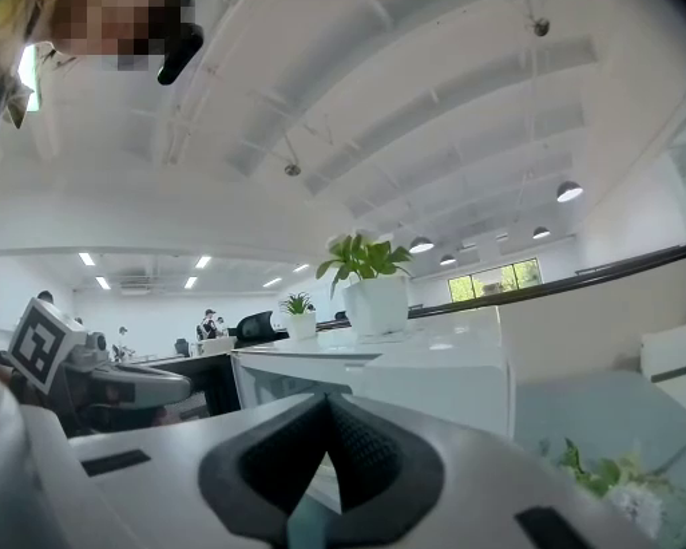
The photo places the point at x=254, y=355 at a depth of 0.29 m.
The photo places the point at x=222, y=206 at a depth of 2.62 m.
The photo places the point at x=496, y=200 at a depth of 3.67 m.
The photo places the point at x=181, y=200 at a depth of 2.17 m.
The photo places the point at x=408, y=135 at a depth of 2.78 m.
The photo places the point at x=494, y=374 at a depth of 0.07 m.
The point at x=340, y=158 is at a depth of 3.15 m.
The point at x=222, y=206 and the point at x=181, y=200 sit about 0.59 m from each other.
